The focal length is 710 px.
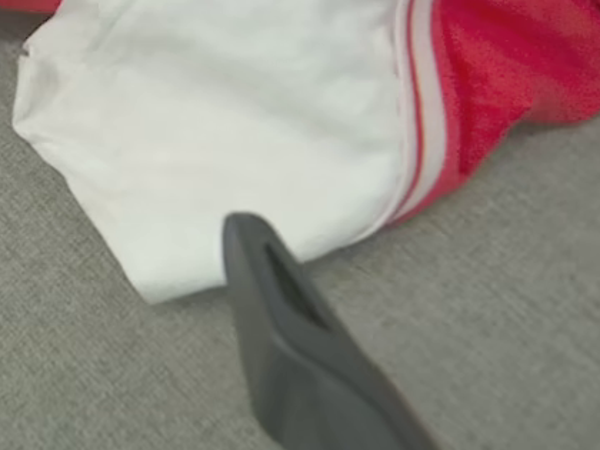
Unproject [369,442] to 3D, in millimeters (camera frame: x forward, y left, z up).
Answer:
(77, -7, -22)

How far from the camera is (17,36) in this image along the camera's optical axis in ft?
0.678

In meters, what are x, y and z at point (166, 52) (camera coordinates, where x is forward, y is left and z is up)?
(0.181, 0.034, 0.046)

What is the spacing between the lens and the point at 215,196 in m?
0.178

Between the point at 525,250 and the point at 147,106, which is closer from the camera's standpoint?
the point at 147,106

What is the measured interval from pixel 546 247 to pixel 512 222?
1.0 centimetres

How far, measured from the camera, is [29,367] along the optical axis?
0.578 ft

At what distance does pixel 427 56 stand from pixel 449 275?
5.7cm

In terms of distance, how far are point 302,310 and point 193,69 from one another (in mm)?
106

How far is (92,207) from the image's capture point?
0.175 metres

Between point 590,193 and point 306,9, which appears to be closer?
point 306,9

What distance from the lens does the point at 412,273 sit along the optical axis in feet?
0.663

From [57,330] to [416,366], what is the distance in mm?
92

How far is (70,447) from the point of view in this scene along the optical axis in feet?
0.565

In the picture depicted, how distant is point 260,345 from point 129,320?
0.336ft

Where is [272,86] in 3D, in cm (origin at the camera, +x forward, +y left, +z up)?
(17.6, 0.7, 3.4)

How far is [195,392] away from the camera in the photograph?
0.182 meters

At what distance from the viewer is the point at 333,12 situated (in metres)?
0.178

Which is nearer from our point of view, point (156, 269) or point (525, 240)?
point (156, 269)

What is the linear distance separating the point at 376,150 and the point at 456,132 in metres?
0.026

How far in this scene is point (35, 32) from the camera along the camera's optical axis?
0.683 ft
